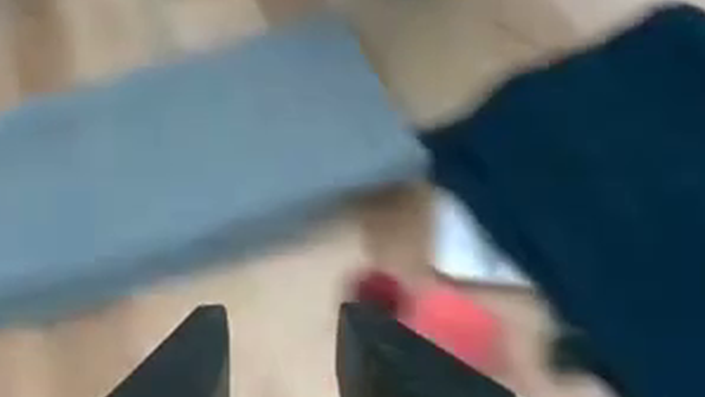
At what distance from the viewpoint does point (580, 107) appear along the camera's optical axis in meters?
0.326

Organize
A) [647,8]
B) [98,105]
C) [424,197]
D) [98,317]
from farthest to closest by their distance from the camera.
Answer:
[647,8] → [98,105] → [424,197] → [98,317]

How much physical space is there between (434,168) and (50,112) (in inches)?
6.97

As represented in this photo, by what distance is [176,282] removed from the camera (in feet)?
0.958

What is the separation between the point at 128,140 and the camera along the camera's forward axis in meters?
0.329

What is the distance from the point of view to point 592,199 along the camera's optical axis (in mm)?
301

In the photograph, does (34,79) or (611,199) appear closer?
(611,199)

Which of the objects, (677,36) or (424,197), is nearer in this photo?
(424,197)

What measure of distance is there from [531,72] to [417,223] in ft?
0.278

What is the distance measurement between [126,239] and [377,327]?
216mm

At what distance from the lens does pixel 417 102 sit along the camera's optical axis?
349mm

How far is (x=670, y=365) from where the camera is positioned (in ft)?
0.861

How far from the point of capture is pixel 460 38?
0.375m

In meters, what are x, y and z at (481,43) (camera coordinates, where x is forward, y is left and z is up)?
(0.373, -0.057, 0.072)

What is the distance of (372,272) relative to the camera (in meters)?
0.280

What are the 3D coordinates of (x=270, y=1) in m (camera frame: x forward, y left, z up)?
(0.403, 0.044, 0.104)

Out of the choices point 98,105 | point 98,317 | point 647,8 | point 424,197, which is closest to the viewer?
point 98,317

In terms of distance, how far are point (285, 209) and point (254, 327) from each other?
1.92 inches

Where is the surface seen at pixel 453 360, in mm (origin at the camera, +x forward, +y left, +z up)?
(88, -11, -18)

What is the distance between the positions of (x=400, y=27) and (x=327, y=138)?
0.094m

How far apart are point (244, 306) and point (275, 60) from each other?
0.125m

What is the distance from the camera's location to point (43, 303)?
283 millimetres

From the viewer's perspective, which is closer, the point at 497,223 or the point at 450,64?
the point at 497,223
